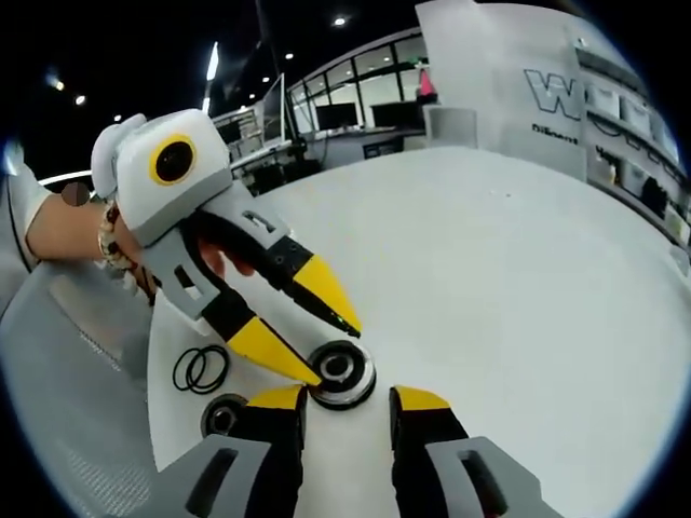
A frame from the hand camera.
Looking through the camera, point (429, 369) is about 13cm away.
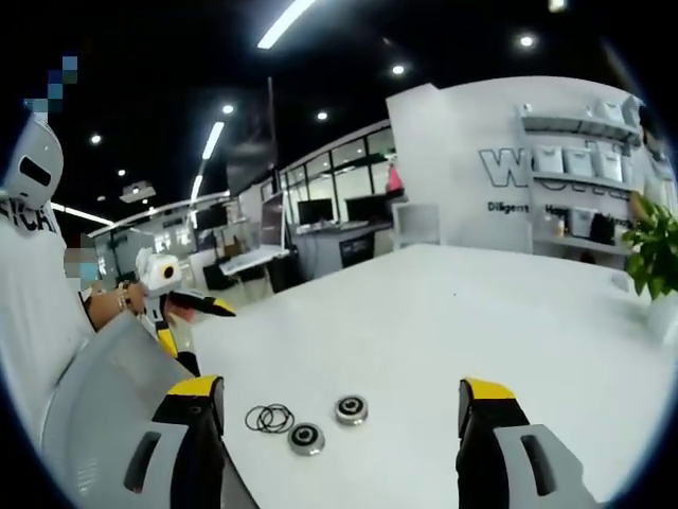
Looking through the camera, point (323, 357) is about 37cm away.
